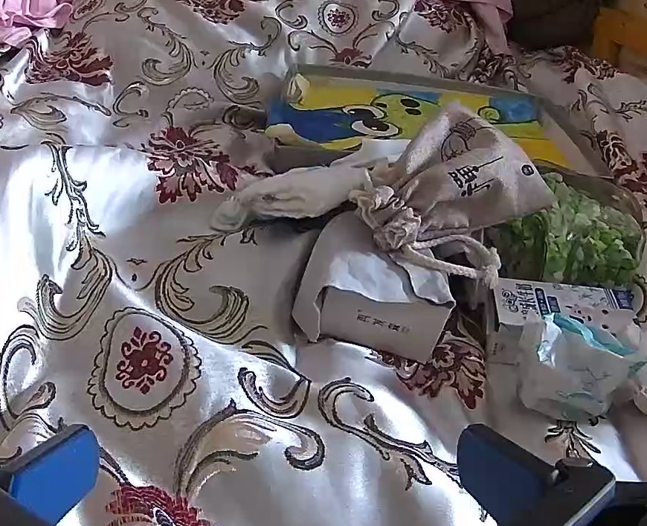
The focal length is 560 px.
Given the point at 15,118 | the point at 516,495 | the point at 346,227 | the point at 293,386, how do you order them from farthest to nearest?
the point at 15,118 → the point at 346,227 → the point at 293,386 → the point at 516,495

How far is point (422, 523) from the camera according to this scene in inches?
8.73

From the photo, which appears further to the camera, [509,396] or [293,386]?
[509,396]

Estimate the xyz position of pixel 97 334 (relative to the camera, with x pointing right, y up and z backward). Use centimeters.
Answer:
(-13.0, -4.0, -29.9)

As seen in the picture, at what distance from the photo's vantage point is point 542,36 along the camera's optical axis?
889 mm

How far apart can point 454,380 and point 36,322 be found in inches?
9.89

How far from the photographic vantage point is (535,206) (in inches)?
14.68

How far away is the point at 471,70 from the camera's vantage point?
31.69 inches

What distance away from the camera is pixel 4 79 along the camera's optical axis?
0.468m

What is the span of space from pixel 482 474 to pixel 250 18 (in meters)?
0.752

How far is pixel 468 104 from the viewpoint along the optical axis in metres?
0.709

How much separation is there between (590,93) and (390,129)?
0.952 ft

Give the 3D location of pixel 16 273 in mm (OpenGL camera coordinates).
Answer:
(-181, -4, -295)

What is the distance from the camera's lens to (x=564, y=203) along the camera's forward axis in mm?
440

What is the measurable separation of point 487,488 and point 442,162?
0.276 m

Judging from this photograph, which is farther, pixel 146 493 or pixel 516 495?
pixel 146 493

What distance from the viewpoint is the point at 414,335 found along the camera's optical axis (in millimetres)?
334

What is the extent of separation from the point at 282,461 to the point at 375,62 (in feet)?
2.135

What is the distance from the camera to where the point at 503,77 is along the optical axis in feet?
2.728

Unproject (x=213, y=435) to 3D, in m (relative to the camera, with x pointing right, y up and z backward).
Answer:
(-0.049, -0.078, -0.240)

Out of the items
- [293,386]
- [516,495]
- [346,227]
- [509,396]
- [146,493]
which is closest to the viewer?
[516,495]

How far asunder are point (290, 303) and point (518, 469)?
0.255 meters

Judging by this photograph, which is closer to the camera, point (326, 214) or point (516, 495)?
point (516, 495)
